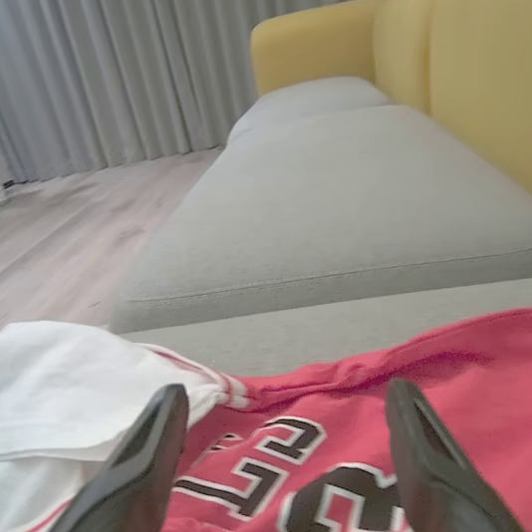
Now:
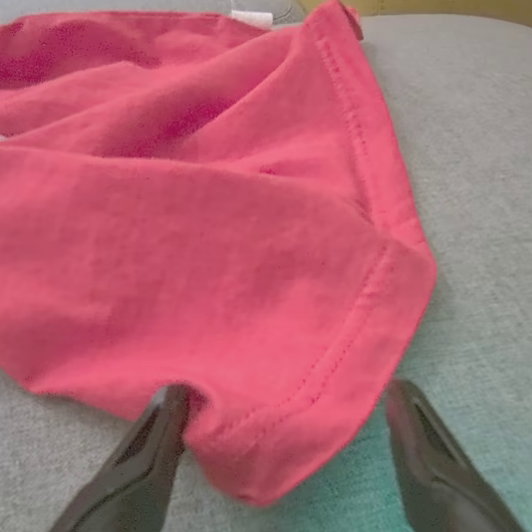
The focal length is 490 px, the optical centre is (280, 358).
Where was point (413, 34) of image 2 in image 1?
out of view
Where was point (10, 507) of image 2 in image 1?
out of view
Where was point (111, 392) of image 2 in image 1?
out of view
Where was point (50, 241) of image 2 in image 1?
out of view
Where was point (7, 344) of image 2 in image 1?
out of view
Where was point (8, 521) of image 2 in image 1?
out of view
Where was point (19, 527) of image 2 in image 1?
out of view
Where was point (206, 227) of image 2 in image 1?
out of view
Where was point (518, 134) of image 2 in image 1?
out of view
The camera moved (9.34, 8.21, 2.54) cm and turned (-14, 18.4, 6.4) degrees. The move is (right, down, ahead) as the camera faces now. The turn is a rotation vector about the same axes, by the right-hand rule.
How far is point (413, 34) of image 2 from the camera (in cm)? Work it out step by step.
In image 1: out of view, so can't triangulate
Estimated depth ≈ 31.5 cm
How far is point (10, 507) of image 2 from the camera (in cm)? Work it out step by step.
In image 1: out of view, so can't triangulate
Estimated depth ≈ 11.1 cm
